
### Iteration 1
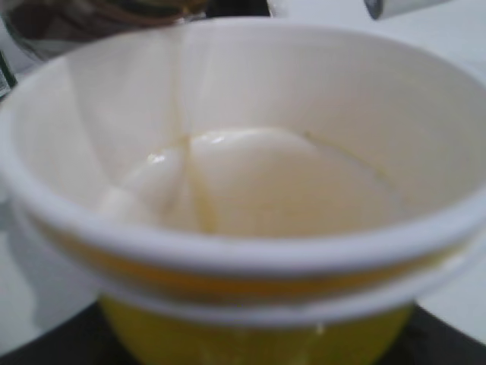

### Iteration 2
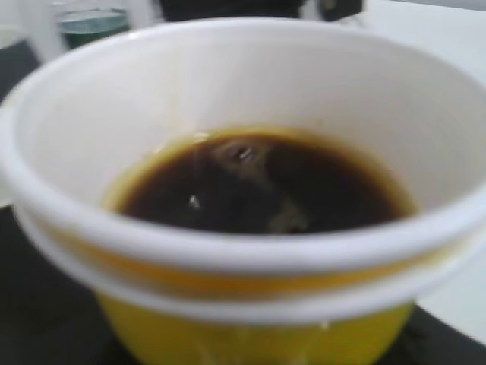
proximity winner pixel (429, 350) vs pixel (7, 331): Pixel (429, 350).
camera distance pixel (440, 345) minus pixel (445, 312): -9.7 cm.

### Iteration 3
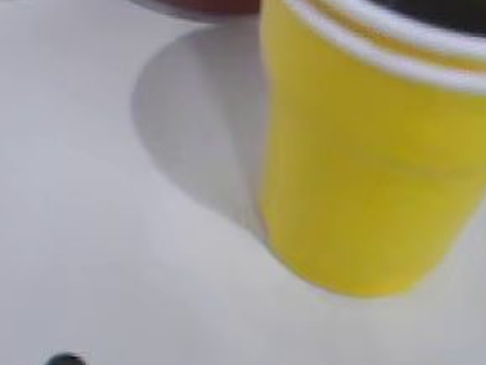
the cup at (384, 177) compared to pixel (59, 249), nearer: The cup at (384, 177).
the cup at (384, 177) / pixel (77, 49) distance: 11.4 cm.
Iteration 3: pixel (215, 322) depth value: 18.0 cm.
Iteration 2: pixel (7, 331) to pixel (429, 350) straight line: 13.3 cm.
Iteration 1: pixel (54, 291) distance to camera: 17.7 cm.
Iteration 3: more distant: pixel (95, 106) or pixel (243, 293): Pixel (95, 106).
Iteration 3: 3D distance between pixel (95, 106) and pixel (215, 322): 7.2 cm.
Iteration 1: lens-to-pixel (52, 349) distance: 6.5 cm.
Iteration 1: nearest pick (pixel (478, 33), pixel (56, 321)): Pixel (56, 321).
